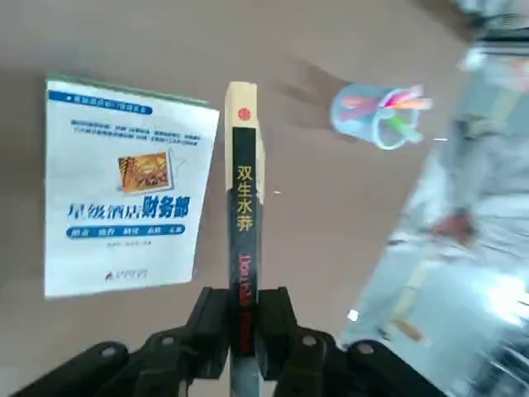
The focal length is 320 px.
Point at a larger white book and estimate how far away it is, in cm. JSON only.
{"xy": [129, 152], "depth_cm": 34.6}
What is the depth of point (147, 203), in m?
0.380
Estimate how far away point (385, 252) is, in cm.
78.7
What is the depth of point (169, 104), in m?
0.347
